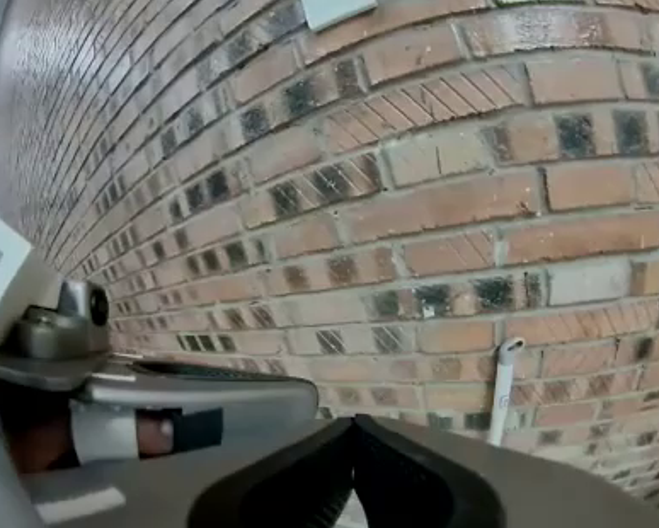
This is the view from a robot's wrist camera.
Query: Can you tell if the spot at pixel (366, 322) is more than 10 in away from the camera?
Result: Yes
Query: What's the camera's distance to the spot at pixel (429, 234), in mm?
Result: Around 303 mm
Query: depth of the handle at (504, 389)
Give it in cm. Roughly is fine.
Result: Around 30 cm
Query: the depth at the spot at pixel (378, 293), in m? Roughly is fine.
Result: Around 0.36 m
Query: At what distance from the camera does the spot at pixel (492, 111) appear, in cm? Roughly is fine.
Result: Around 23 cm
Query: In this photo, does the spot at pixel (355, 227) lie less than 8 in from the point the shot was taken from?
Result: No
